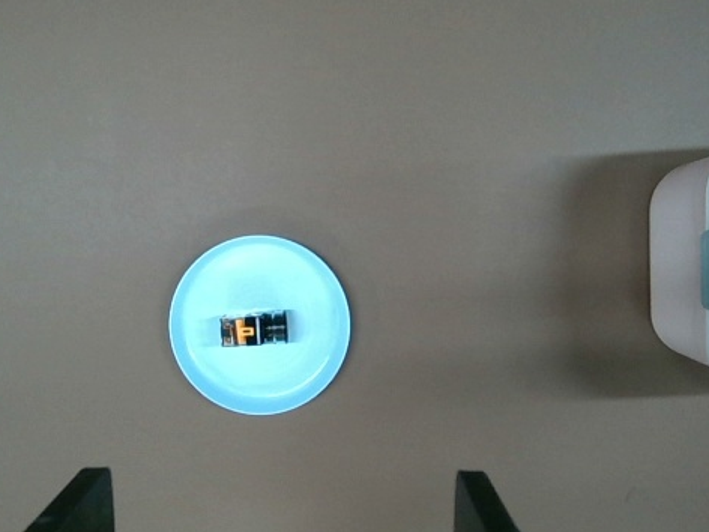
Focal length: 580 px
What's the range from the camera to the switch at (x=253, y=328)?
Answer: Around 57.1 cm.
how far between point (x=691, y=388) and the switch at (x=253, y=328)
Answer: Around 46.9 cm.
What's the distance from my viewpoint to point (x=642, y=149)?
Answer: Around 61.9 cm.
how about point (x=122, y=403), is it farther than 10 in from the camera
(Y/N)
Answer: Y.
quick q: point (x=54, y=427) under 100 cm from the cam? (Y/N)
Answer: Y.
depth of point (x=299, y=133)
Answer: Around 60.1 cm.
